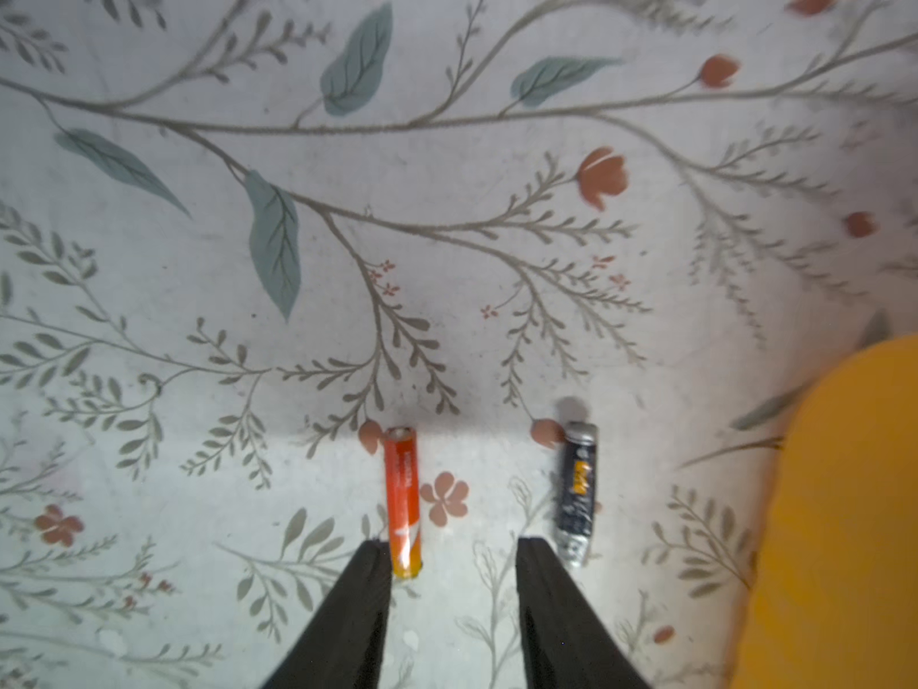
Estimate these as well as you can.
**How far is the dark battery at x=579, y=451 from the fingertips, broken down into sideways, up-down and forward-back? A rough figure will do.**
Move 4 cm to the right, 1 cm up and 3 cm forward.

**So how far away from us is the orange battery at x=400, y=441 in this picture? A rough figure will do.**
I'd estimate 12 cm.

**Report the orange battery at x=400, y=441's offset above or below the gripper's aim line in the gripper frame. A rough figure will do.**
Shift 1 cm up to line up.

